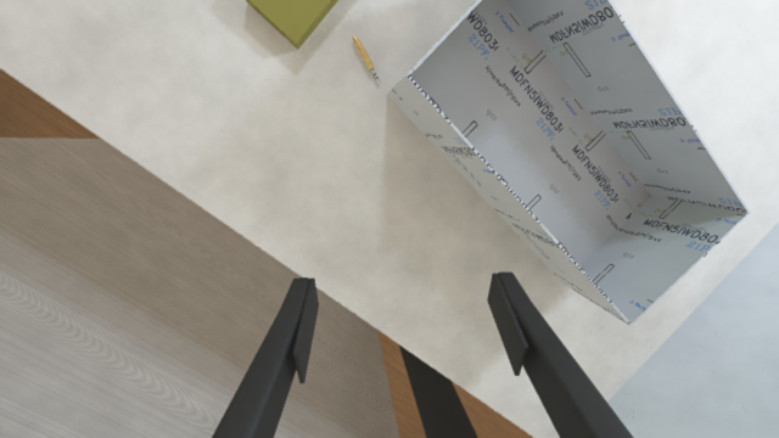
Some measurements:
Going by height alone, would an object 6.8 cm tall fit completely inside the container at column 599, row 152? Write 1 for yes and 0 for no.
1
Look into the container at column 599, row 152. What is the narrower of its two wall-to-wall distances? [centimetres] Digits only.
14.6
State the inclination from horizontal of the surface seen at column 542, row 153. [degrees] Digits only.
0
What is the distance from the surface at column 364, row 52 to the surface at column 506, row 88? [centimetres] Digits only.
15.2
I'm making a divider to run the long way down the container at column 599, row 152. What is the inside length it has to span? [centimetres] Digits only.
30.4
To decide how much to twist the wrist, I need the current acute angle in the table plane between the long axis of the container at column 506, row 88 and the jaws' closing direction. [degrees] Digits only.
46
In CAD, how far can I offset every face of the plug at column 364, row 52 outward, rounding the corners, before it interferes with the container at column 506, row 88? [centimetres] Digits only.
1.3
